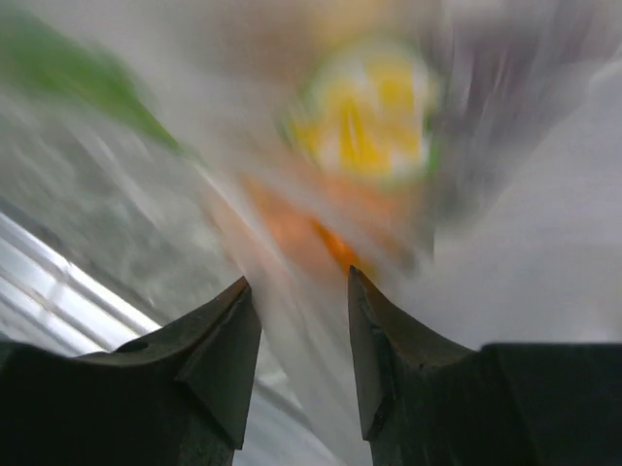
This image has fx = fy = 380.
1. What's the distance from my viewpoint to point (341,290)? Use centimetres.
25.0 centimetres
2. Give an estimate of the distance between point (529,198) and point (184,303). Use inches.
9.7 inches
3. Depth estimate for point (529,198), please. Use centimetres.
23.1 centimetres
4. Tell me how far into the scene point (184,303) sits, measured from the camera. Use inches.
11.3 inches
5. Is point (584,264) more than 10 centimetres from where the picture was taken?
yes
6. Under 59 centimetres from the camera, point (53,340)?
yes
